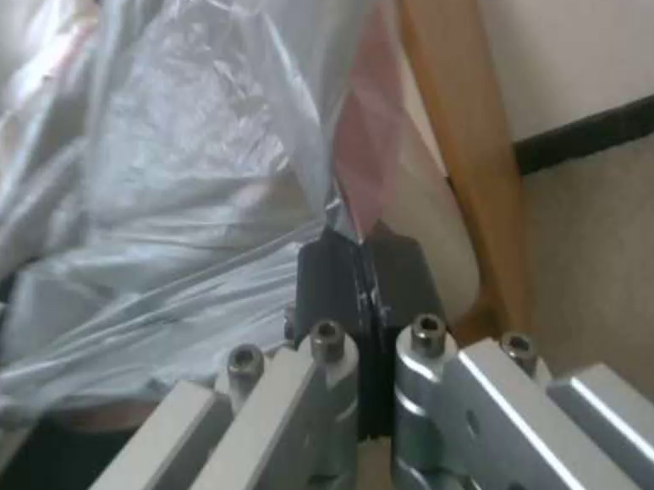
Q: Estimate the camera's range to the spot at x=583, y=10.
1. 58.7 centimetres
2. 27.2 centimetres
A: 1
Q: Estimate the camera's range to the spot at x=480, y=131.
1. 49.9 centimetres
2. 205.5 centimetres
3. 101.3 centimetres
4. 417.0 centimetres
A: 1
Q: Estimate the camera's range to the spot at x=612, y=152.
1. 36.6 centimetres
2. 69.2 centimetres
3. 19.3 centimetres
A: 2
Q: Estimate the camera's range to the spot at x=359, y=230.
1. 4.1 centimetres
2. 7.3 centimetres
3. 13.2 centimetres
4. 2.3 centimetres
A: 3
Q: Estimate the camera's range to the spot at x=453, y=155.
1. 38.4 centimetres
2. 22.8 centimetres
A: 1
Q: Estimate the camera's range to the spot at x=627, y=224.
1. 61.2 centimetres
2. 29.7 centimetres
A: 1
